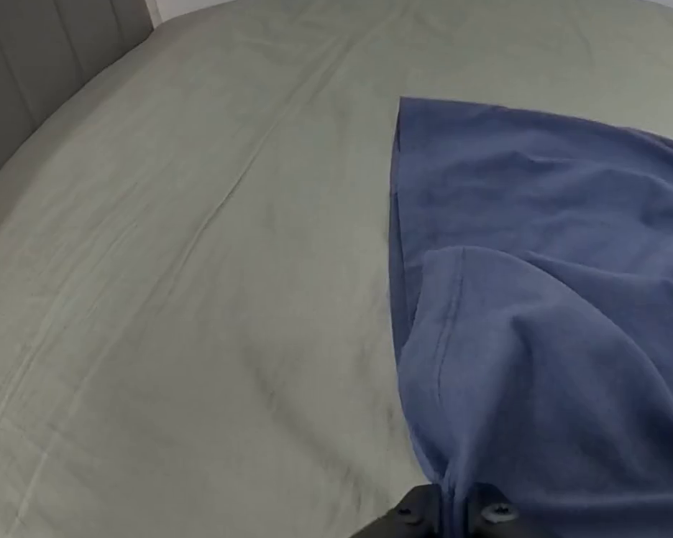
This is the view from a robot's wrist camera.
1. Identify the one closer to the camera: the shirt at column 618, row 335 or the surface at column 661, row 25.
shirt at column 618, row 335
2. distance camera the surface at column 302, row 445
Measure in meters.
0.166
3. Please tell me the depth of the surface at column 293, row 493 as seen from the camera. Measure in meters.
0.153
4. Tell me whether the surface at column 117, row 511 is closer to the camera than the surface at column 625, row 184. (yes/no)
yes
5. Not the pixel distance, the real one: how far is the surface at column 287, row 307 from the shirt at column 618, row 335? Measure in meters.
0.160
6. Tell me how far into the scene the surface at column 333, row 182 sits, measured from the camera. Measure in meters.
0.277
